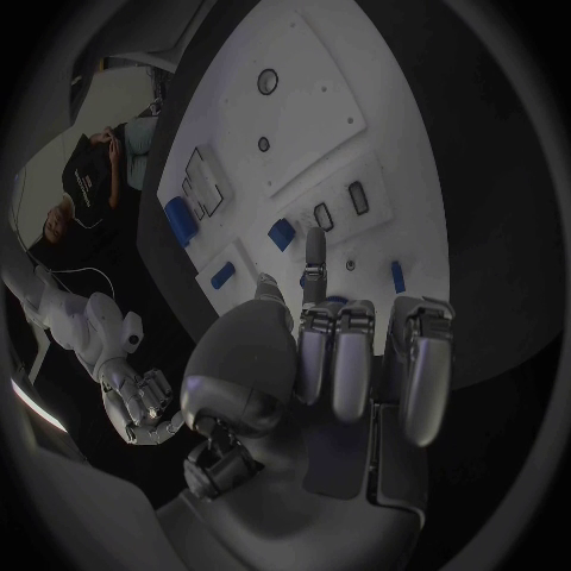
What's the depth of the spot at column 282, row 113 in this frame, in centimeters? 10.8 cm
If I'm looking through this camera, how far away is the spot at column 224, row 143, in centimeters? 14.7 cm
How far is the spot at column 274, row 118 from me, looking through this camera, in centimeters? 11.3 cm
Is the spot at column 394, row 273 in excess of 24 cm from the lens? No
